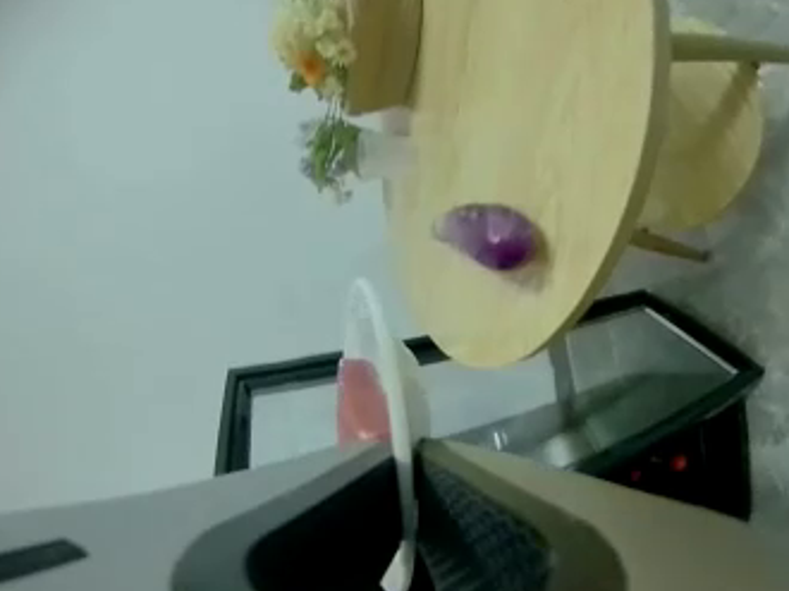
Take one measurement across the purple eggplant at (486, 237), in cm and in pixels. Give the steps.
Actual size ≈ 4.2 cm
Edges: (473, 260), (505, 206)
Size in pixels = sqrt((505 - 473)^2 + (260 - 206)^2) = 63 px
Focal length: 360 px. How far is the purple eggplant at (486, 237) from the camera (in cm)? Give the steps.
Distance from the camera = focal length * actual size / size in pixels = 360 * 4.2 / 63 = 24.0 cm
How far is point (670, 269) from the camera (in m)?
0.834
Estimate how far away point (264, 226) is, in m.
1.008
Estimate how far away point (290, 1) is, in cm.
36.9
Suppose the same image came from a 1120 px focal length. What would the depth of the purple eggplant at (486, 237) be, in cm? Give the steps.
Distance from the camera = focal length * actual size / size in pixels = 1120 * 4.2 / 63 = 74.7 cm
